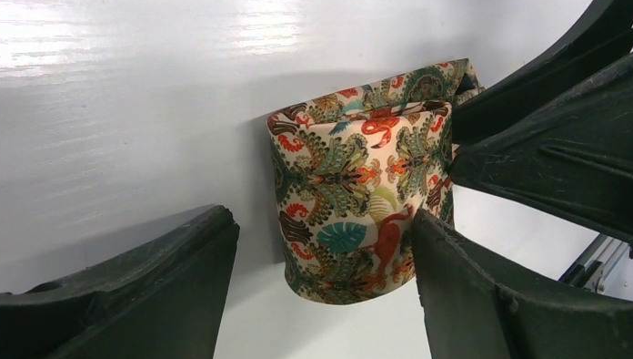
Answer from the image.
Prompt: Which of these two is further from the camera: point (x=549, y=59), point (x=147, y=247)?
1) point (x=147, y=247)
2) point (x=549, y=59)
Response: 2) point (x=549, y=59)

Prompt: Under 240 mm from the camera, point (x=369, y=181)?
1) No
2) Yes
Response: 2) Yes

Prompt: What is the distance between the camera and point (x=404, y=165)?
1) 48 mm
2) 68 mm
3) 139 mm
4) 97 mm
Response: 3) 139 mm

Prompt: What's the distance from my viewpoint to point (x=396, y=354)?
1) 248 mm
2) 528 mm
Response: 1) 248 mm

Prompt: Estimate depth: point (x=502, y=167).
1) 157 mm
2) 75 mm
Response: 1) 157 mm

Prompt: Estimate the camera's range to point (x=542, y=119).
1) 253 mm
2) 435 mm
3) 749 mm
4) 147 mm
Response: 4) 147 mm

